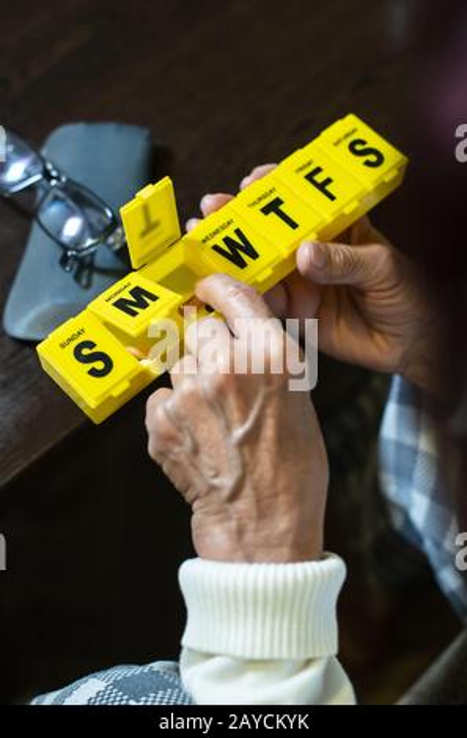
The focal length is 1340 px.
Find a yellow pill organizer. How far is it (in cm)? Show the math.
Pixel: (208, 250)
Opposite edges: (47, 372), (381, 137)
Size in the image = sqrt((381 - 47)^2 + (372 - 137)^2) = 408 px
Actual size: about 19.0 cm
Distance from the camera = focal length * actual size / size in the image = 1340 * 19.0 / 408 = 62.4 cm
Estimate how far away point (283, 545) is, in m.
0.586
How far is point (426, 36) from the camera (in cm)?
77.4
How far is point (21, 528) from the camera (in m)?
0.801
